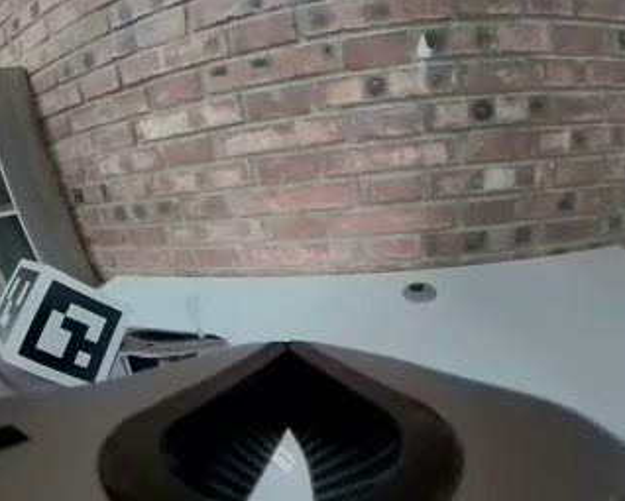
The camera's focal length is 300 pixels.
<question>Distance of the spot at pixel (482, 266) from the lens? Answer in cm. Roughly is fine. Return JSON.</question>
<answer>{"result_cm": 56}</answer>
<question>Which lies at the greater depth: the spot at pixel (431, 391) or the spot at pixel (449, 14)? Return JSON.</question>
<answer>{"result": "spot at pixel (449, 14)"}</answer>
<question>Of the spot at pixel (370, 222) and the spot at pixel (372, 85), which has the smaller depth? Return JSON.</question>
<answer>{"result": "spot at pixel (372, 85)"}</answer>
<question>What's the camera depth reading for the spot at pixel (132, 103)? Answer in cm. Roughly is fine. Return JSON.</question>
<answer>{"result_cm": 47}</answer>
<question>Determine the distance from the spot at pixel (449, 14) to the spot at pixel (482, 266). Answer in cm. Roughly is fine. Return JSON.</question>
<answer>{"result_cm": 45}</answer>
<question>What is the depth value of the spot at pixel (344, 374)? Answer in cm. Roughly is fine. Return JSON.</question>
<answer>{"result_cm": 9}</answer>
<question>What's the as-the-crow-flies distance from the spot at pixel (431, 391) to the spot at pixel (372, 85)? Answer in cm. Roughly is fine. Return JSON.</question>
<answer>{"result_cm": 46}</answer>
